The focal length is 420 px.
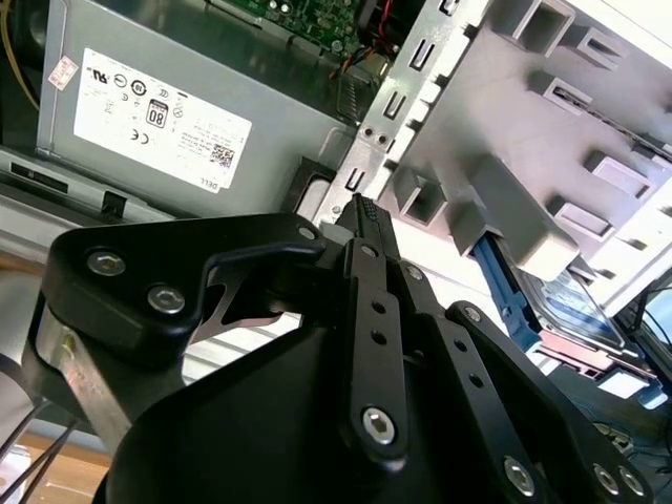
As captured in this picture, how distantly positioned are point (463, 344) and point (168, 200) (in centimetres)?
17.3

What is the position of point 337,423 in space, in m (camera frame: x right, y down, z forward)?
(0.000, 0.027, 0.063)

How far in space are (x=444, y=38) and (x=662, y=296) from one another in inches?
58.29

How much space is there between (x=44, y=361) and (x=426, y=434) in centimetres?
7.7

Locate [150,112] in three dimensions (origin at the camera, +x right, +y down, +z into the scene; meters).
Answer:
(-0.086, -0.064, 0.192)

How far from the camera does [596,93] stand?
0.322 meters

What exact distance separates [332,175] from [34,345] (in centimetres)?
14.1

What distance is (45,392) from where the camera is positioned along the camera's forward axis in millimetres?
86

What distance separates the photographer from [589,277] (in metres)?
0.370

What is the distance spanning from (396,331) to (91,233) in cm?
6.5

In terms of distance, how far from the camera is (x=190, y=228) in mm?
95

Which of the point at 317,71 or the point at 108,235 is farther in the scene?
the point at 317,71

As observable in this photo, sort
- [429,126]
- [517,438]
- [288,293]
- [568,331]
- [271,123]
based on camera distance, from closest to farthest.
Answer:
[517,438]
[288,293]
[271,123]
[568,331]
[429,126]

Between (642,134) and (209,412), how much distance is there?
404mm

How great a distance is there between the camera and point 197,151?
7.94 inches

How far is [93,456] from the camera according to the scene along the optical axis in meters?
0.817

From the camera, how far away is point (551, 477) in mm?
82

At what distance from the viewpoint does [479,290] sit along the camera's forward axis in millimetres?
435

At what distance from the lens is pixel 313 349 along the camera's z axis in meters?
0.084

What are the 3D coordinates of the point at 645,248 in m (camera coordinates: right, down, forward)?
(0.305, -0.001, 0.404)

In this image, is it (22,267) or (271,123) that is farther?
(22,267)

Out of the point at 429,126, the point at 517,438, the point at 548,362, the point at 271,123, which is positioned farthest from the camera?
the point at 548,362

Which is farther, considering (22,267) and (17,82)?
(22,267)
